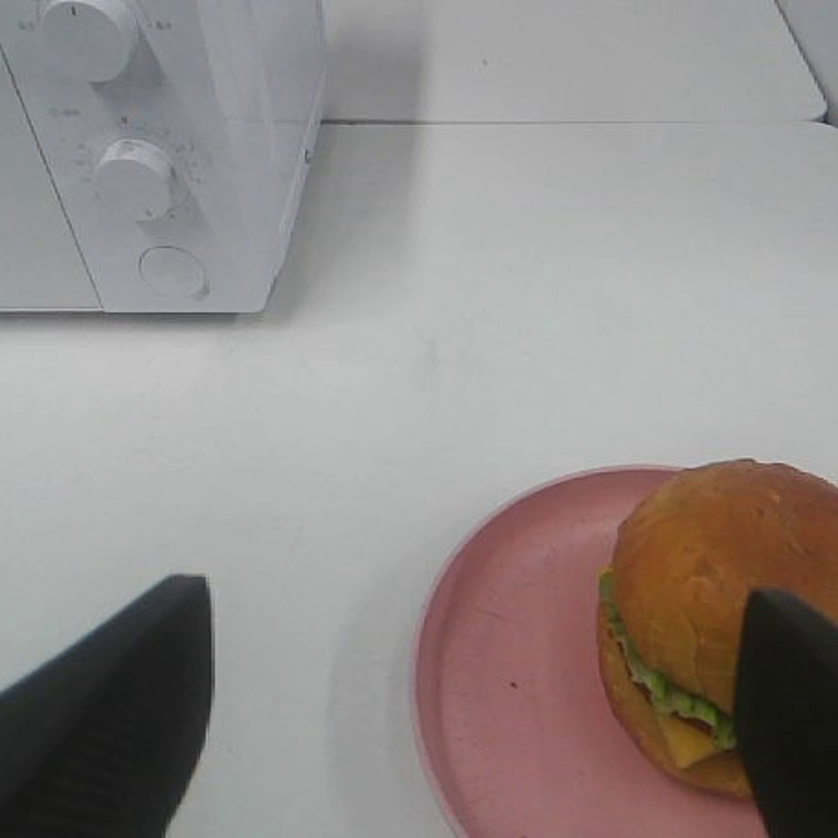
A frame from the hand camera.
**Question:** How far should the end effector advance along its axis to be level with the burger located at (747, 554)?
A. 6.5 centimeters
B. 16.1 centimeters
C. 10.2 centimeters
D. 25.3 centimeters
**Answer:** B

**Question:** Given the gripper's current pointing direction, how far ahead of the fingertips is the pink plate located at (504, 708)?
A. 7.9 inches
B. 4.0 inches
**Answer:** A

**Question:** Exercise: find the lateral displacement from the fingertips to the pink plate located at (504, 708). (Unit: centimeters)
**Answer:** right 1.2 centimeters

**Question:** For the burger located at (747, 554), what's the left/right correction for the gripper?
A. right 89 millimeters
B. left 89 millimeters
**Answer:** A

